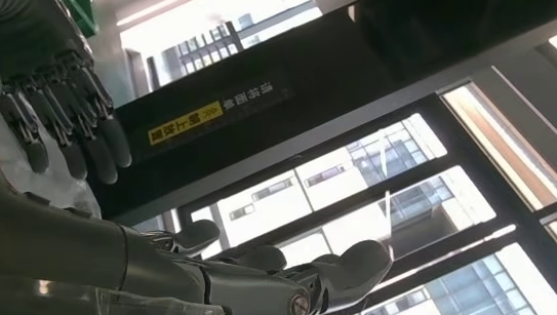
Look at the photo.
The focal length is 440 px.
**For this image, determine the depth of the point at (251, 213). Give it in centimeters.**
Roughly 328.8 cm

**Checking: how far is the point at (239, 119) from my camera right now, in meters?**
Roughly 0.523 m

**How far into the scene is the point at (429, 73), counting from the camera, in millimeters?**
Roughly 500 mm

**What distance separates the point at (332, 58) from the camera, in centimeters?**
Roughly 52.9 cm

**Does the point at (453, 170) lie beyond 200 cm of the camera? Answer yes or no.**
Yes

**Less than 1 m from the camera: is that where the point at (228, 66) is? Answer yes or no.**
Yes

